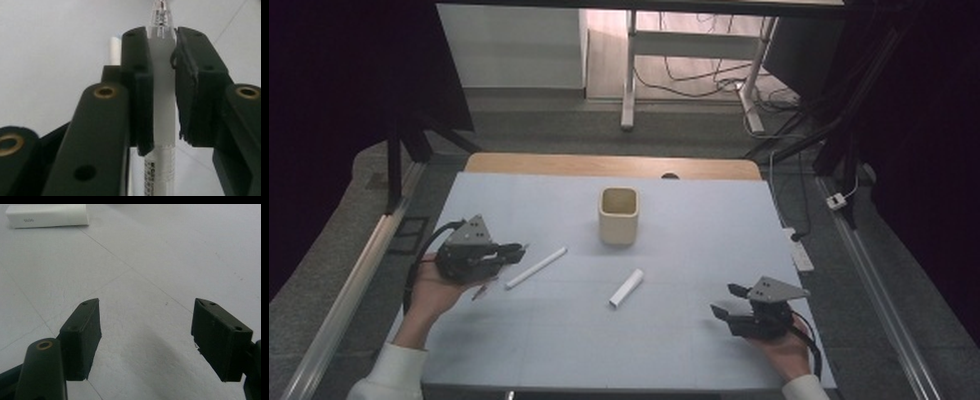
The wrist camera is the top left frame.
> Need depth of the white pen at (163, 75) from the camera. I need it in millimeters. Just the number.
102
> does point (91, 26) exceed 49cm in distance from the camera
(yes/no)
no
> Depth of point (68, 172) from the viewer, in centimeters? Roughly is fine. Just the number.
6
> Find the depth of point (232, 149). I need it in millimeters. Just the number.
80
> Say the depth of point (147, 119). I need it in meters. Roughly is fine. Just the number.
0.09
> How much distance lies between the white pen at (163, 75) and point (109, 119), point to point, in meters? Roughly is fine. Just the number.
0.04
